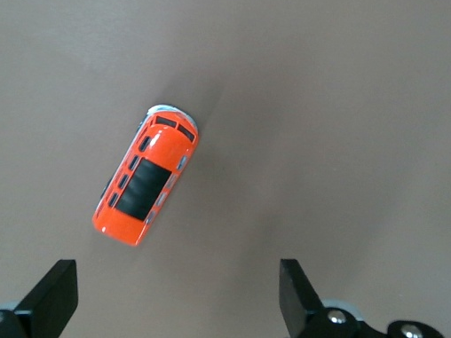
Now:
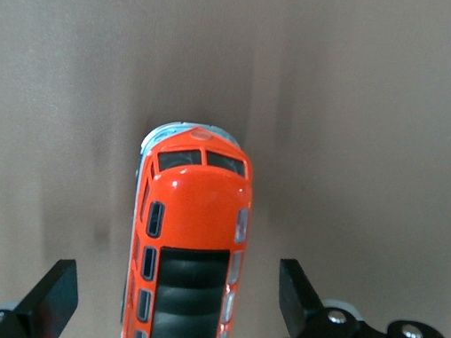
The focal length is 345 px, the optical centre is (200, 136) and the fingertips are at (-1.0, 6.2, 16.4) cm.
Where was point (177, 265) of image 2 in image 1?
[146, 168]
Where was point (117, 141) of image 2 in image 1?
[136, 103]
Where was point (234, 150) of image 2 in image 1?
[193, 129]
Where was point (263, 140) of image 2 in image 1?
[212, 133]
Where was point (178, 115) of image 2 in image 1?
[172, 103]
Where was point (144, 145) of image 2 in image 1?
[150, 111]
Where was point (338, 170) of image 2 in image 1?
[246, 165]
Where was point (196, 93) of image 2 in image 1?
[186, 95]
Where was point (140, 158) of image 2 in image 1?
[146, 115]
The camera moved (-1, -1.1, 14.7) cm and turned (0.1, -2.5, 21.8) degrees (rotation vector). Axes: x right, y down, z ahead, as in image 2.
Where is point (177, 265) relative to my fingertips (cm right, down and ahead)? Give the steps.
In image 1: (146, 168)
Lens distortion: small
With the camera's turn undone = (146, 168) rotated by (-0.1, 2.5, -21.8) degrees = (177, 183)
Disparity in y = 183 − 265 = -82 px
Pixels from centre = 183 − 136 = 47 px
Depth = (focal length × move down − pixels from centre × move ahead) / disparity = (345 × (-1.1) − 47 × 14.7) / (-82) = (-379.5 − 690.9) / (-82) = -1070.4 / (-82) = 13.1 cm
Right of the camera = (x − centre x) × depth / focal length = (177 − 200) × 13.1 / 345 = -0.9 cm
Down from the camera = (y − centre y) × depth / focal length = (265 − 136) × 13.1 / 345 = 4.9 cm
From the fingertips = (right, down, depth) − fingertips = (-0.9, 4.9, 13.1) − (-1.0, 6.2, 16.4) = (0.1, -1.3, -3.3) cm
Between the fingers? maybe
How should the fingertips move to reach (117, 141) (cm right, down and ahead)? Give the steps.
In image 1: (136, 103)
Lens distortion: small
With the camera's turn undone = (136, 103) rotated by (-0.1, 2.5, -21.8) degrees = (144, 127)
Disparity in x = 144 − 117 = 27 px
Pixels from centre = 144 − 200 = -56 px
Depth = (focal length × move right − pixels from centre × move ahead) / disparity = (345 × (-1) − (-56) × 14.7) / 27 = (-345 − (-823.2)) / 27 = 478.2 / 27 = 17.7 cm
Right of the camera = (x − centre x) × depth / focal length = (117 − 200) × 17.7 / 345 = -4.3 cm
Down from the camera = (y − centre y) × depth / focal length = (141 − 136) × 17.7 / 345 = 0.3 cm
From the fingertips = (right, down, depth) − fingertips = (-4.3, 0.3, 17.7) − (-1.0, 6.2, 16.4) = (-3.3, -5.9, 1.3) cm
Between the fingers? no
